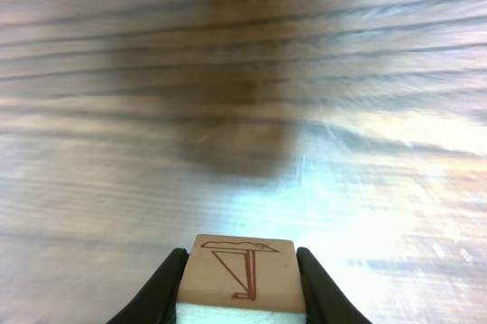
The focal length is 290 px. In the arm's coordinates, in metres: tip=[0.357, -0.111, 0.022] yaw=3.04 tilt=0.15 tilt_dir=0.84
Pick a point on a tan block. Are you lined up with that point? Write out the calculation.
Tan block: pixel (241, 286)
Spot straight below the gripper: (237, 207)
Gap right in the picture: about 0.005 m
Gap up in the picture: about 0.014 m (as if seen from straight overhead; perspective puts the point's pixel below the landing spot)
Picture right, in the arm's axes = (cos(yaw), sin(yaw)) = (cos(3.04), sin(3.04)) = (-0.995, 0.101)
Picture up, in the arm's axes = (-sin(yaw), cos(yaw)) = (-0.101, -0.995)
Move = gap right * picture right + gap up * picture up = 0.005 * (-0.995, 0.101) + 0.014 * (-0.101, -0.995) = (-0.006, -0.013) m
Target = tip + move = (0.357, -0.111) + (-0.006, -0.013) = (0.351, -0.124) m
Length of the move = sqrt((-0.006)^2 + (-0.013)^2) = 0.014 m
Lined up (within 0.02 m)? 0.014 < 0.02, so yes
